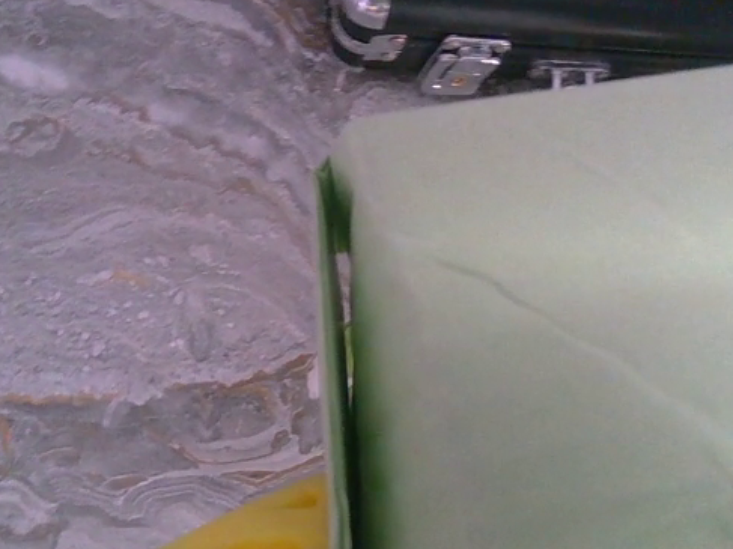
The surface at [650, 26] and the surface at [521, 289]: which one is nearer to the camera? the surface at [521, 289]
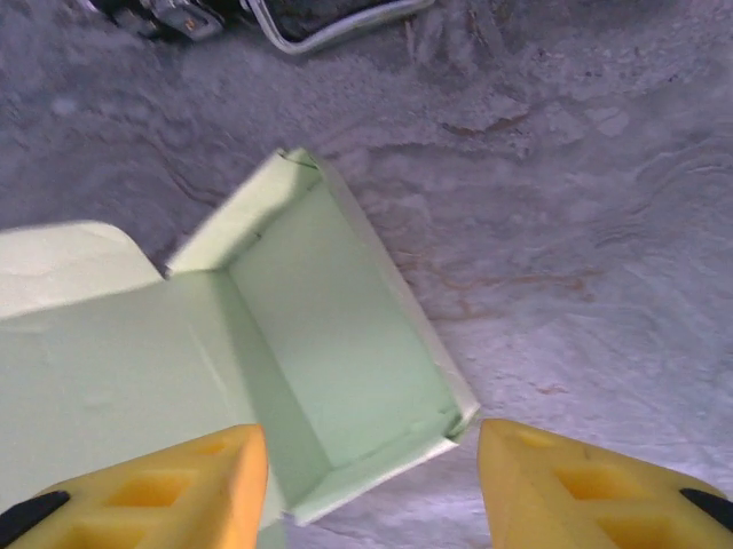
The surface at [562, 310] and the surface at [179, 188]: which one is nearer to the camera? the surface at [562, 310]
